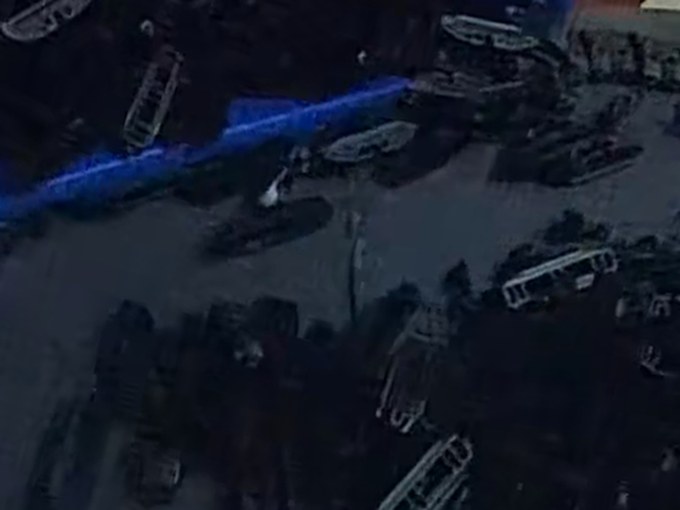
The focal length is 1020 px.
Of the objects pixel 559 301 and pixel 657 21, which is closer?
pixel 559 301

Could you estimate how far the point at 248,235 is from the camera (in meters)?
0.618

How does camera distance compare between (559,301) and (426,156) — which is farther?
(426,156)

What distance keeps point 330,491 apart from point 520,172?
0.327 metres

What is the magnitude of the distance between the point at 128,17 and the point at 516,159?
0.288 meters

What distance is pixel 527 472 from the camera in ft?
1.440

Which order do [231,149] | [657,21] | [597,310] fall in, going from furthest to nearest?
[657,21] → [231,149] → [597,310]

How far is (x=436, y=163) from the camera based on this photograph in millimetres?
696

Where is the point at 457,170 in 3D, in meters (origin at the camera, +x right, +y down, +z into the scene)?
(0.078, -0.056, 0.694)

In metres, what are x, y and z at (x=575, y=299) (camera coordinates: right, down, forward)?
(0.124, 0.024, 0.542)

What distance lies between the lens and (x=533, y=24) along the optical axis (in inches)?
30.68

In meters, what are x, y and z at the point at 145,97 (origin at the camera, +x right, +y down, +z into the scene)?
(-0.121, -0.098, 0.640)

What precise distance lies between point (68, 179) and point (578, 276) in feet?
0.994

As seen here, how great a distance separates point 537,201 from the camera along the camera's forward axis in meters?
0.674

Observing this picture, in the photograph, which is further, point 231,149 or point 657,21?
point 657,21

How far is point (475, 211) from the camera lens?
66.0cm

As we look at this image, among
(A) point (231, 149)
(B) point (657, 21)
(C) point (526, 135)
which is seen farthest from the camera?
(B) point (657, 21)

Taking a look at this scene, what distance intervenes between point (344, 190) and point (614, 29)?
1.038ft

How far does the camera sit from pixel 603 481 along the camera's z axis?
42.6 centimetres

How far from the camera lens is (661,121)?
0.765m

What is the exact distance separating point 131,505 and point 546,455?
7.27 inches

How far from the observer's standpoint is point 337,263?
1.988 feet

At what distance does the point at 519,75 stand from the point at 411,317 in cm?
27.2
